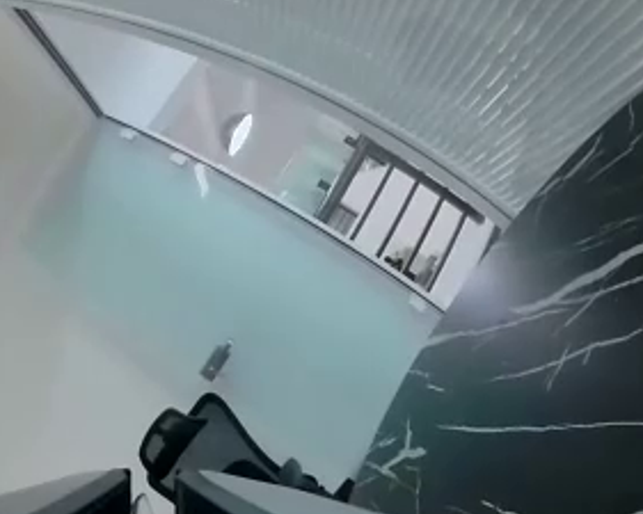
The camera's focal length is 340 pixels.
Comparing how far pixel (362, 368) and pixel (213, 99) are from the camera, the nearer is pixel (362, 368).
The range from the camera to pixel (58, 352) is 1.41 m.
From pixel (218, 272) to pixel (129, 355) it is 0.63 m.
Of pixel (399, 469) and pixel (129, 355), the one sitting further away is pixel (129, 355).
In terms of distance to the camera, between pixel (328, 220) and pixel (218, 272) the larger belongs to pixel (328, 220).
The direct distance between pixel (328, 220) and pixel (362, 368) works out to 0.89 m.
The 3D distance between pixel (213, 99) and pixel (399, 469) comes to 2.47 m.
